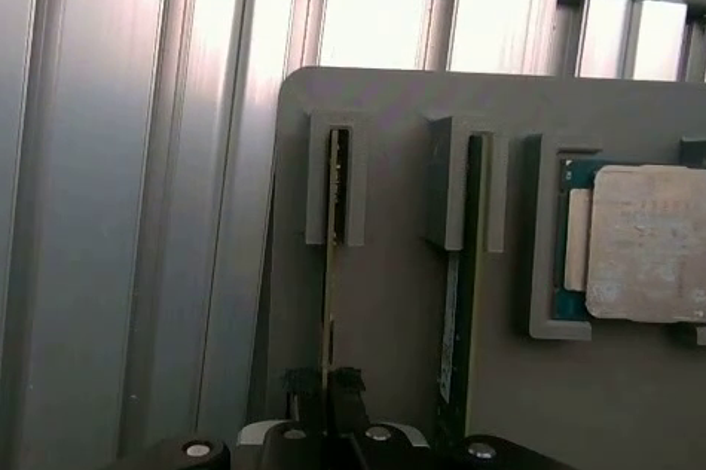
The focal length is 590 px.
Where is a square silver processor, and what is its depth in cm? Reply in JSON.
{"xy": [654, 246], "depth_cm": 16.0}
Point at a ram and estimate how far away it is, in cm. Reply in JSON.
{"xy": [330, 266], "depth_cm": 15.8}
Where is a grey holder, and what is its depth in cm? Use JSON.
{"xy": [402, 118], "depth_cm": 17.3}
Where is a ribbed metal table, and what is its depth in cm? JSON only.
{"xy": [30, 192], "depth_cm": 18.3}
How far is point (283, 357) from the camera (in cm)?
17.7
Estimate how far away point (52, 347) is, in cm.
18.3
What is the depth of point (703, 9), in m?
0.179
